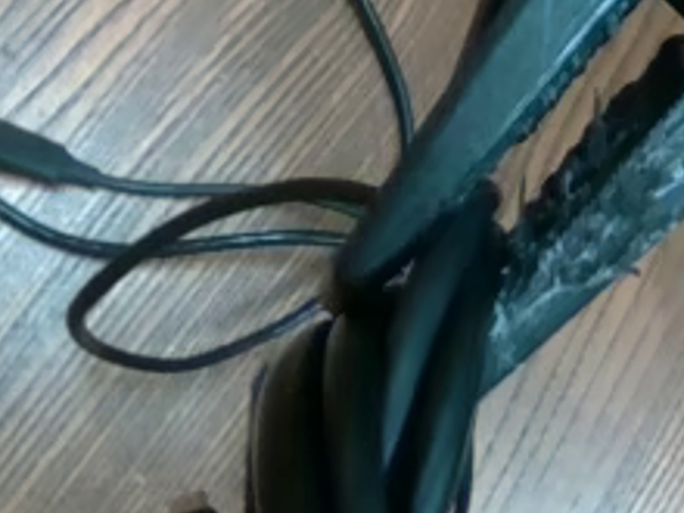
estimated depth of the surface at x=272, y=259 = 34 cm
measured depth of the surface at x=26, y=104 = 33 cm
the surface at x=234, y=150/the surface at x=607, y=234 closer to camera = the surface at x=607, y=234
estimated 3D distance, the surface at x=26, y=104 to the surface at x=272, y=259 = 9 cm
